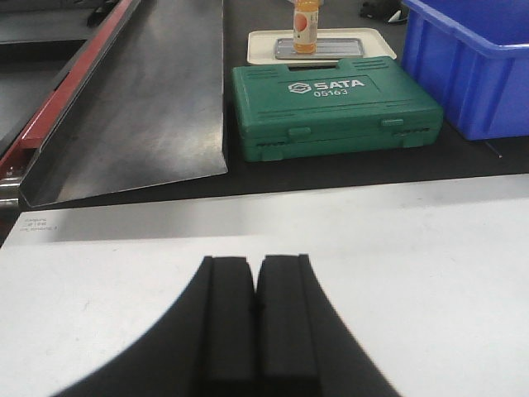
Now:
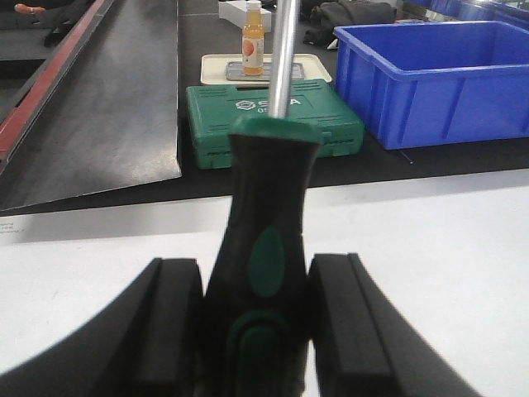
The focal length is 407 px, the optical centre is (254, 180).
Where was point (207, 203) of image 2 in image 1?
[256, 201]
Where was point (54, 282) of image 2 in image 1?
[86, 291]
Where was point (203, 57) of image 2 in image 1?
[250, 34]
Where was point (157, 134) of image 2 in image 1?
[200, 122]
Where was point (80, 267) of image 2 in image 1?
[115, 274]
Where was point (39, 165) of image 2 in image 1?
[74, 156]
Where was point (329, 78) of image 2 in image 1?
[394, 56]
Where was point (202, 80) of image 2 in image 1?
[248, 60]
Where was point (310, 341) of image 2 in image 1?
out of view
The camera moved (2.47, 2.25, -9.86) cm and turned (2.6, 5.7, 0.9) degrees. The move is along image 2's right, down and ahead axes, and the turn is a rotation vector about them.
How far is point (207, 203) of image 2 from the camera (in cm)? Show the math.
Same point in image 1: (256, 201)
Lens distortion: small
Corrected for the turn = (256, 201) rotated by (-2.6, -5.7, -0.9) degrees = (216, 220)
Disparity in y = 220 - 203 = 17 px
Pixels from centre = 220 - 180 = 40 px
Depth = (focal length * move down - pixels from centre * move ahead) / disparity = (407 * 2.25 - 40 * (-9.86)) / 17 = (915.75 - (-394.4)) / 17 = 1310.15 / 17 = 77.1 cm
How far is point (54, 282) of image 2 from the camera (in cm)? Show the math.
Same point in image 1: (86, 291)
Lens distortion: small
Corrected for the turn = (86, 291) rotated by (-2.6, -5.7, -0.9) degrees = (36, 320)
Disparity in y = 320 - 282 = 38 px
Pixels from centre = 320 - 180 = 140 px
Depth = (focal length * move down - pixels from centre * move ahead) / disparity = (407 * 2.25 - 140 * (-9.86)) / 38 = (915.75 - (-1380.4)) / 38 = 2296.15 / 38 = 60.4 cm
